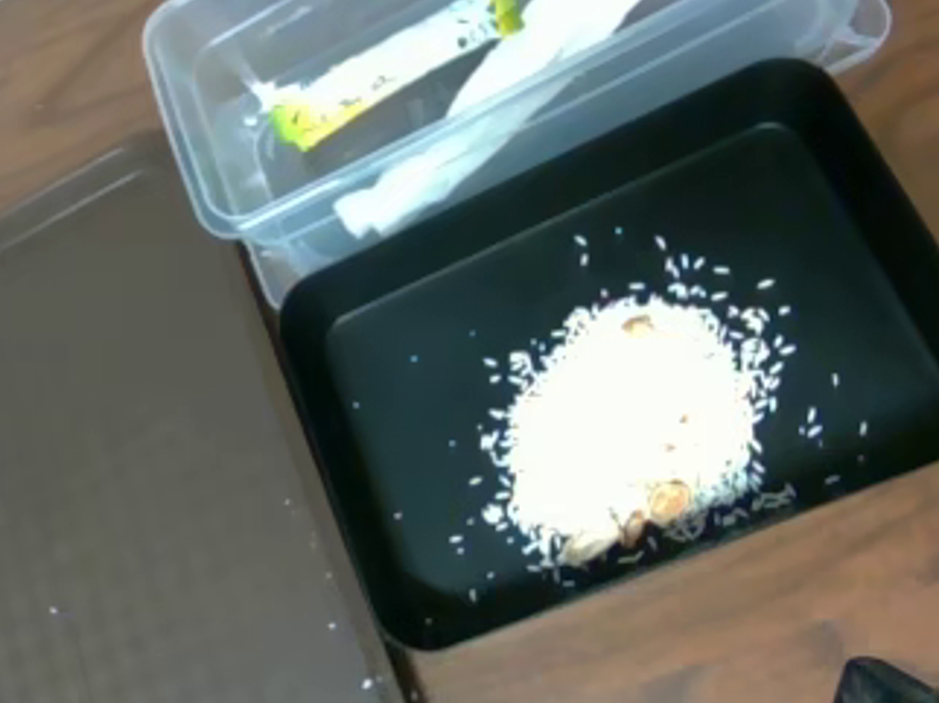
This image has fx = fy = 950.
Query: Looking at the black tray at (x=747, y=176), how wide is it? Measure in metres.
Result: roughly 0.190 m
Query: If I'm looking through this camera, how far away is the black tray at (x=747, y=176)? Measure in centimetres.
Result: roughly 44.1 cm
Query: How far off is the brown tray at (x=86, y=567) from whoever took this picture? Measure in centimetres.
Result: roughly 50.1 cm
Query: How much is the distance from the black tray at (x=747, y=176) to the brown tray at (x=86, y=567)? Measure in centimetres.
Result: roughly 38.4 cm
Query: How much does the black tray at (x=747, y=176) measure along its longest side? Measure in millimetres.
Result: roughly 281 mm
